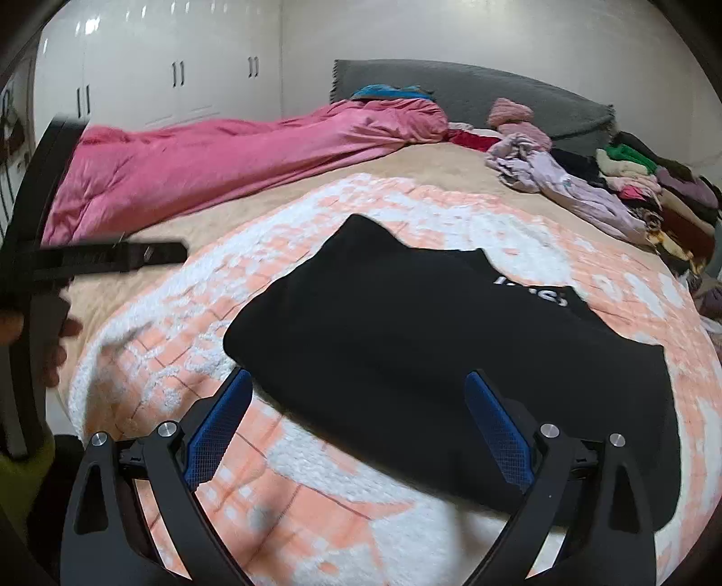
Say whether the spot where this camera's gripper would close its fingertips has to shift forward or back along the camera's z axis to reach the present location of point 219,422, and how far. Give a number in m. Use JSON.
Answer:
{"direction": "back", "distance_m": 0.052}

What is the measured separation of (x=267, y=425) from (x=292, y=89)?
2.947m

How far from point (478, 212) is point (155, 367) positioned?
0.535m

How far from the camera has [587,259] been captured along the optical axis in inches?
14.52

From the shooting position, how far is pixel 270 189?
1.960 feet

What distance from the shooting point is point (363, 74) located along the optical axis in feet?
5.355

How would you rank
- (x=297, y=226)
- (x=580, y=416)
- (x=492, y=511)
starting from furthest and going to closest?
(x=297, y=226) → (x=580, y=416) → (x=492, y=511)

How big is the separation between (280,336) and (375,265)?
0.368ft

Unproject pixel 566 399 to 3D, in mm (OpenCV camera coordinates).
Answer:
(158, 78, 156)

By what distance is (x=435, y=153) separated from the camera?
102.6 centimetres

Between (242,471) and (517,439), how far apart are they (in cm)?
15.8

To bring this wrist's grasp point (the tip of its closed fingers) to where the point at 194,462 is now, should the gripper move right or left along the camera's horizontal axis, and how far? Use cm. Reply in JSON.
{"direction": "left", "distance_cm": 4.7}

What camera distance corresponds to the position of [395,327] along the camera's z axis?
20.9cm

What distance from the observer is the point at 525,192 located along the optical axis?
674 mm

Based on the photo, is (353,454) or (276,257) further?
(276,257)

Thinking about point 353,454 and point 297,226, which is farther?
point 297,226

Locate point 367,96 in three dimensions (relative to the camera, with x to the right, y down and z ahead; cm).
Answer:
(5.9, -138.8, 154.8)

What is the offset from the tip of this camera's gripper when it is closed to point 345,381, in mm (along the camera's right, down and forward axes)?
(-11, 24, 61)

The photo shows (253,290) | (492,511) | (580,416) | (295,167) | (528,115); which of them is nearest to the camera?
(492,511)

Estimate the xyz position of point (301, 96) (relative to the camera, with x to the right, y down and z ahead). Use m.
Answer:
(-0.558, -1.938, 2.118)

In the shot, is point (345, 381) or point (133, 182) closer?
point (345, 381)

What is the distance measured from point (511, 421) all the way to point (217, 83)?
8.703ft

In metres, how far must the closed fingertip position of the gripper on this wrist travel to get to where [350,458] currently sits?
0.069

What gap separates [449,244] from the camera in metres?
0.368

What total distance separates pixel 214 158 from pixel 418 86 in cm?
171.3

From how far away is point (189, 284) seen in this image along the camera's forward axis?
0.953 feet

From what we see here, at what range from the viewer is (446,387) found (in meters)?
0.170
